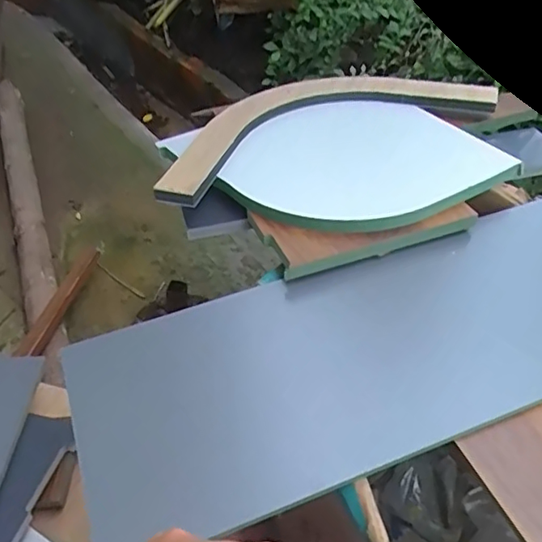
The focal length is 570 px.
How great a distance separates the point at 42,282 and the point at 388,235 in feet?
2.985

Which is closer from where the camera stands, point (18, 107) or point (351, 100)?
point (351, 100)

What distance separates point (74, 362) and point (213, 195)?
25.9 centimetres

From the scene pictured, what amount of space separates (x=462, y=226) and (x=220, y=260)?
2.808ft

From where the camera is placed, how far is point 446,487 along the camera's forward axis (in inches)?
40.46

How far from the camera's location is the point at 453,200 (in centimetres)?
68.8

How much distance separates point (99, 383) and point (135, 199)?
1203 millimetres

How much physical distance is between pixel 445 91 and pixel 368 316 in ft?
1.321

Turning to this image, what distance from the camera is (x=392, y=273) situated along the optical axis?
0.655 m

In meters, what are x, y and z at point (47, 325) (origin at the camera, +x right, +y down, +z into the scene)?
(-0.443, 0.108, 1.134)

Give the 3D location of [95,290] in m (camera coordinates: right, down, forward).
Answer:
(-0.423, 0.048, 1.376)

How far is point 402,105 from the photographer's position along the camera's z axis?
858 millimetres

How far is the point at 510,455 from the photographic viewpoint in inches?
18.94

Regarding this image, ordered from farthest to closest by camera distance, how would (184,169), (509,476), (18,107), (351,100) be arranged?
(18,107) > (351,100) > (184,169) > (509,476)

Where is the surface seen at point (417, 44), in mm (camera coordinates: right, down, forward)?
(395, -612, 1550)

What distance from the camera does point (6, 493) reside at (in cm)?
82.9

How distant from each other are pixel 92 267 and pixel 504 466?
1092 millimetres

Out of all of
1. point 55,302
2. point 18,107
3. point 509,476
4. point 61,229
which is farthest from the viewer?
point 18,107

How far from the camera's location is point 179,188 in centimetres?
66.4

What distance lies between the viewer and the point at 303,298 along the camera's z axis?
2.078ft

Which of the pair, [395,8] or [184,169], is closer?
[184,169]

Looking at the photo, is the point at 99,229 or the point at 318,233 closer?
the point at 318,233

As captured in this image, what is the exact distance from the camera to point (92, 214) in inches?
65.20
